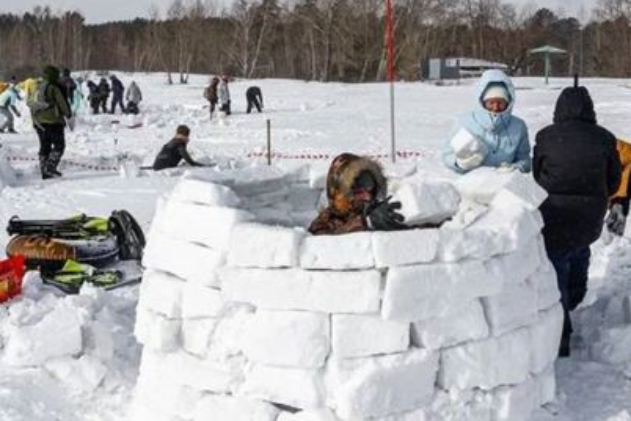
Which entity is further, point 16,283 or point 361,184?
point 16,283

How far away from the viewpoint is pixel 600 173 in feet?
15.4

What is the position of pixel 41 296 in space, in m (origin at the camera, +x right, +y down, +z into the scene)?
(-1.83, 0.57, 5.78)

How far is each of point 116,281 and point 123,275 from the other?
0.30m

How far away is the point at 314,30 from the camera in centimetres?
5097

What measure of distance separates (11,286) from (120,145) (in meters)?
11.7

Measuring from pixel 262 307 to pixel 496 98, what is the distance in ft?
7.10

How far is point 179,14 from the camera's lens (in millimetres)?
62543

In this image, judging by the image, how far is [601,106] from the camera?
24.8 m

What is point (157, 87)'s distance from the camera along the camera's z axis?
44.2 meters

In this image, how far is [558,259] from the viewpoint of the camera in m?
4.76

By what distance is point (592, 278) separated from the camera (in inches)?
230

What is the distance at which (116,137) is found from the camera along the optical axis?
1839 cm

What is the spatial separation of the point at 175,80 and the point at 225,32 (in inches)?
446

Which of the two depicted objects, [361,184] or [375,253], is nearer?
[375,253]

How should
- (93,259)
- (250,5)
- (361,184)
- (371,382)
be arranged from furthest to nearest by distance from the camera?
(250,5)
(93,259)
(361,184)
(371,382)

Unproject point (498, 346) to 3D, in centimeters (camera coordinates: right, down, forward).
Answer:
(81, 60, 372)

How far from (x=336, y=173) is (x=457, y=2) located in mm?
50878

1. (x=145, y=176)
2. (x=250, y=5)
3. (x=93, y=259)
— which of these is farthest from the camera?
(x=250, y=5)

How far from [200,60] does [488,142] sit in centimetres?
5873

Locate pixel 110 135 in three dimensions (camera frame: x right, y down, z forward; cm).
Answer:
(-450, -165, 1882)

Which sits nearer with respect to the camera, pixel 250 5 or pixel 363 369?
pixel 363 369

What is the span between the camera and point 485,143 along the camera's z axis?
16.6 ft
